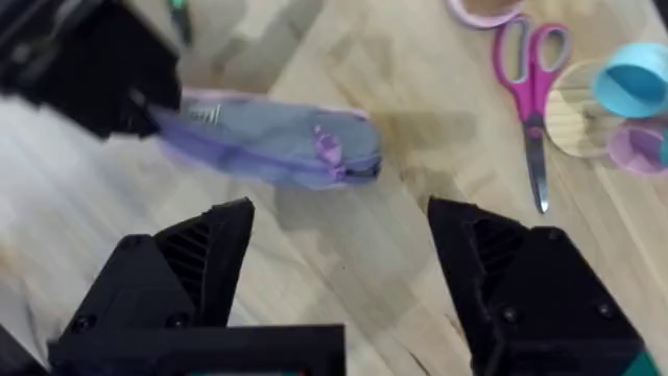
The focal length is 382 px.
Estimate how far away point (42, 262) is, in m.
0.41
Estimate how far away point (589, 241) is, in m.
0.44
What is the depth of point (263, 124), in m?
0.31
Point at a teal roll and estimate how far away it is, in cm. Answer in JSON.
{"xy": [634, 88], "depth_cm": 32.3}
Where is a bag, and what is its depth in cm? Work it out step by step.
Position in the image: (261, 141)
Edge pixels: (158, 125), (379, 155)
Apparent size = sqrt((379 - 158)^2 + (155 - 125)^2) = 223 px
Physical size ≈ 17.9 cm
Depth = focal length * physical size / apparent size = 382 * 17.9 / 223 = 30.7 cm
